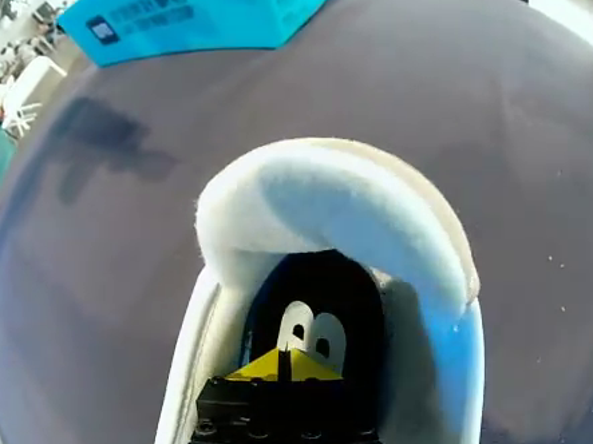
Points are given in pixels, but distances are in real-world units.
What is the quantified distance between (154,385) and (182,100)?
0.23 m

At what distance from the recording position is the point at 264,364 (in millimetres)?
92

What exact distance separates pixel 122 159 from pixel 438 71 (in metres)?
0.28

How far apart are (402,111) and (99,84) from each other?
0.41m

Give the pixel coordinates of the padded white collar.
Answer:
(335, 207)

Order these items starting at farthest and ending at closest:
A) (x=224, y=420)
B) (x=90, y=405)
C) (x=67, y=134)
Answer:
(x=67, y=134)
(x=90, y=405)
(x=224, y=420)

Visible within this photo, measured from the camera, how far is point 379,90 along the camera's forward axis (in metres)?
0.18

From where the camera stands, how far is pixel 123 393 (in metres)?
0.14

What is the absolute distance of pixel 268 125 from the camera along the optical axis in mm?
192

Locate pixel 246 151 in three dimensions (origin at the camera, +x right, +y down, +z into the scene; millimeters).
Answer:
(-33, -48, 186)

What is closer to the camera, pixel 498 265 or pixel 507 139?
pixel 498 265

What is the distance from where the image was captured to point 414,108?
0.570 feet

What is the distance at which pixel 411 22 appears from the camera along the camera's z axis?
0.709 ft

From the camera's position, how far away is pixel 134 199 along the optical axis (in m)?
0.20

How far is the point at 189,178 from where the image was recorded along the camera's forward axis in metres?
0.19

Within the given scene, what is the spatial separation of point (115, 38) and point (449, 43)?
0.40 metres

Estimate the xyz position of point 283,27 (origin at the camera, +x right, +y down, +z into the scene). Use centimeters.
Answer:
(-1.0, -17.9, 21.3)

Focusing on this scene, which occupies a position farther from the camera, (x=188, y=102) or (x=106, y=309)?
(x=188, y=102)
